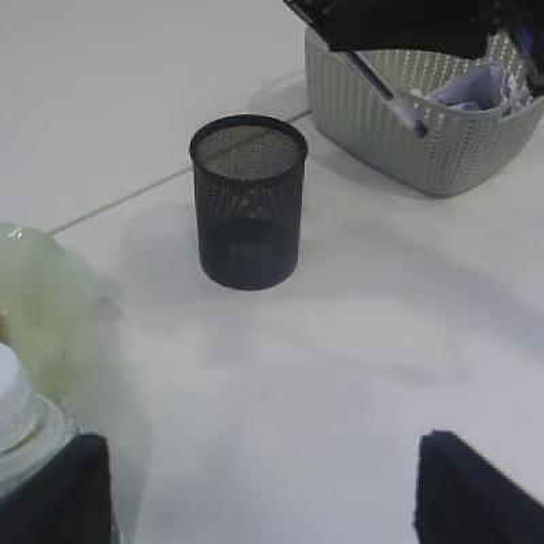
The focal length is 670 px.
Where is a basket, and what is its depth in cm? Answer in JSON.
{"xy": [469, 146], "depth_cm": 54.9}
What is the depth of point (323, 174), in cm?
62.7
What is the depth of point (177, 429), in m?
0.429
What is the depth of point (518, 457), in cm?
41.5
